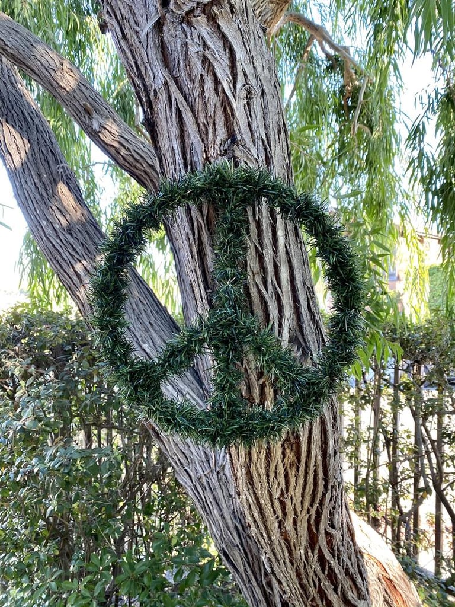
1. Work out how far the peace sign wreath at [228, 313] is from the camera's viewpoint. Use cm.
Maybe 135.7 centimeters.
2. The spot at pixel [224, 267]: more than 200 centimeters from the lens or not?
No.
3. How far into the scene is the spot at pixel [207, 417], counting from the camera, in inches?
Depth: 53.1 inches.
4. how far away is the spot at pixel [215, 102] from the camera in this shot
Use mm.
1461 millimeters or so.
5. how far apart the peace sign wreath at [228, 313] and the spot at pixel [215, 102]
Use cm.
Approximately 46.2 centimeters.
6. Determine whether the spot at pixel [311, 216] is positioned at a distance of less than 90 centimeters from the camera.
No.
